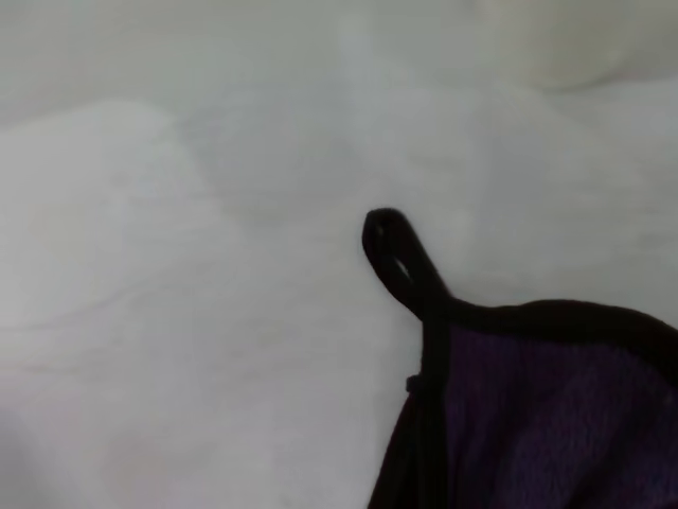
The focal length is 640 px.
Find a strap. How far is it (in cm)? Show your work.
Location: (382, 246)
Opposite edges: (379, 276), (424, 250)
Apparent size = √((424 − 379)² + (276 − 250)²) = 52 px
Actual size ≈ 1.8 cm
Depth = focal length × actual size ÷ apparent size = 640 × 1.8 ÷ 52 = 22.2 cm
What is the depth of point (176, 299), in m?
0.226
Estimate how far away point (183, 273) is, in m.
0.228
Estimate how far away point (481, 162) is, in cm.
22.8
